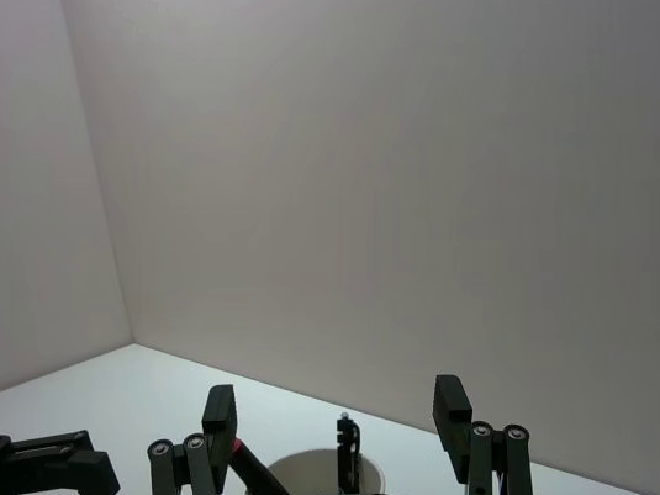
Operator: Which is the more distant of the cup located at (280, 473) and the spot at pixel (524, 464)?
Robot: The cup located at (280, 473)
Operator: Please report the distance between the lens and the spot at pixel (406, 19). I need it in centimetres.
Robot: 46.0 cm
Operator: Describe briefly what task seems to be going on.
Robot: Possibly handling dark, stick-like items at a round container.
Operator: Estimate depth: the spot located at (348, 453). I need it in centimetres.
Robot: 32.6 cm
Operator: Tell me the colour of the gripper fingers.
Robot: The gripper fingers are black.
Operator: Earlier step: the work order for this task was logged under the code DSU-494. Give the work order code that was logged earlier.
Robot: The work order code was DSU-494.
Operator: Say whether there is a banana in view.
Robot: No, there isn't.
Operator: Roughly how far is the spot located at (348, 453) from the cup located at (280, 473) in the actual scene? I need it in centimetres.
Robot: 5.2 cm
